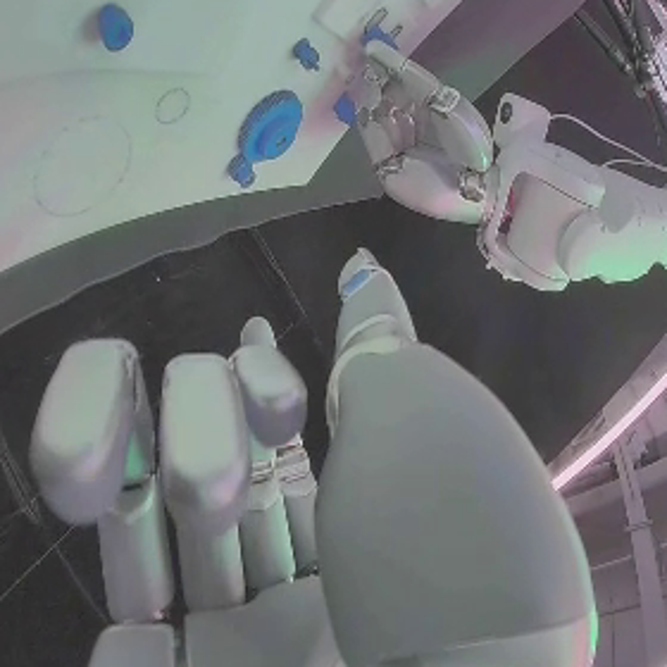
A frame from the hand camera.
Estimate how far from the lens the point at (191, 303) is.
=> 767 millimeters.
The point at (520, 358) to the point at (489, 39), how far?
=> 873 millimeters.
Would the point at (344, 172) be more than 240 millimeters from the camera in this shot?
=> Yep.
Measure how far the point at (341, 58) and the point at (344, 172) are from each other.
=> 248 millimeters.
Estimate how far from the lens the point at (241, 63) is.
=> 187 millimeters.
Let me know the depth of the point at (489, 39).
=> 377 millimeters.
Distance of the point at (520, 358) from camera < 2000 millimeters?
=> Yep.
